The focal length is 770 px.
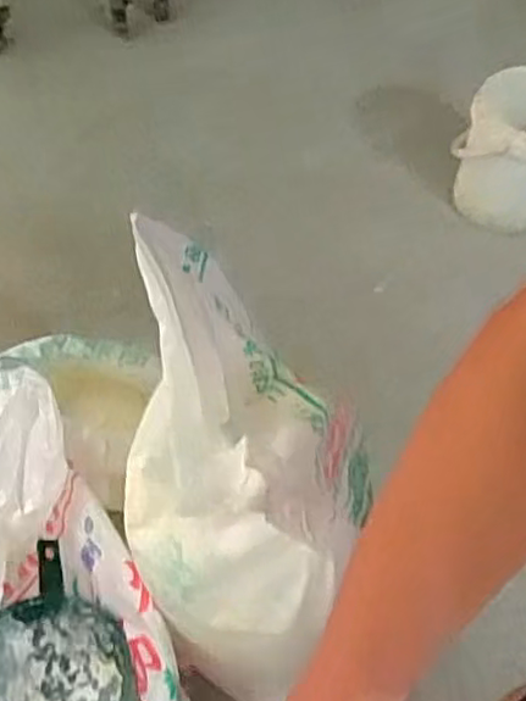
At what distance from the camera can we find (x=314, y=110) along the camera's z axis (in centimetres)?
198.5

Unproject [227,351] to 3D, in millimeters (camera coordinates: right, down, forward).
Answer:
(-35, 2, 760)

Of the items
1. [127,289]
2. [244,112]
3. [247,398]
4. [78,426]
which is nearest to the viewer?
[247,398]

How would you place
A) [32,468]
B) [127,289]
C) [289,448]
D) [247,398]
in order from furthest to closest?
1. [127,289]
2. [32,468]
3. [247,398]
4. [289,448]

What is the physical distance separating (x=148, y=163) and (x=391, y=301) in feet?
2.348

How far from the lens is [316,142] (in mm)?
1966

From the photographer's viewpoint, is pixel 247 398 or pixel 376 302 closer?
pixel 247 398

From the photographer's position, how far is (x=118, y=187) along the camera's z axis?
2010 millimetres

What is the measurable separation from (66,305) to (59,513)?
2.031ft

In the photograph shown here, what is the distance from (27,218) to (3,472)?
3.887ft

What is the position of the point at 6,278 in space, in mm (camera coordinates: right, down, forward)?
(-525, -148, 1566)

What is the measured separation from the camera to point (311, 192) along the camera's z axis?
1878 millimetres

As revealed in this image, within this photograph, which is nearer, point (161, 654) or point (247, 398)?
point (247, 398)

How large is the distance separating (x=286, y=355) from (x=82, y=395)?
55.6cm

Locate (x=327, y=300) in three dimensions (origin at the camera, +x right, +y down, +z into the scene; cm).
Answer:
(14.0, -10.8, 173.3)

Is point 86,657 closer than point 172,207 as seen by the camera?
Yes

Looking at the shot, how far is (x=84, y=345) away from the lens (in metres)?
1.191

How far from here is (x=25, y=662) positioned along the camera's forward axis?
0.914 m

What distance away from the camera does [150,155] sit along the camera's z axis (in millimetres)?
1976

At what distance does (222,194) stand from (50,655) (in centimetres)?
136.2

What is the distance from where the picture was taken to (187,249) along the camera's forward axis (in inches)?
29.40

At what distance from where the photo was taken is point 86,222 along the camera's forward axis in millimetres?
2061

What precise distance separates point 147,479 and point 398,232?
122.8 cm
